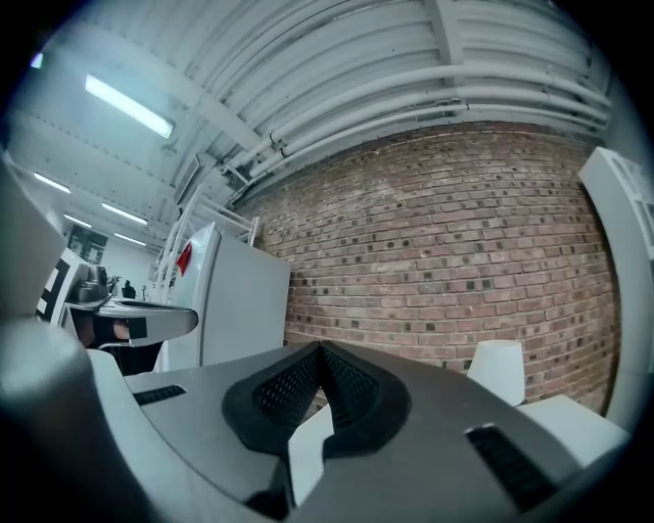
point (380, 313) vs point (269, 202) nearer camera: point (380, 313)
distance from camera to point (373, 229): 0.86 metres
point (273, 174)/point (300, 181) closer to camera: point (300, 181)
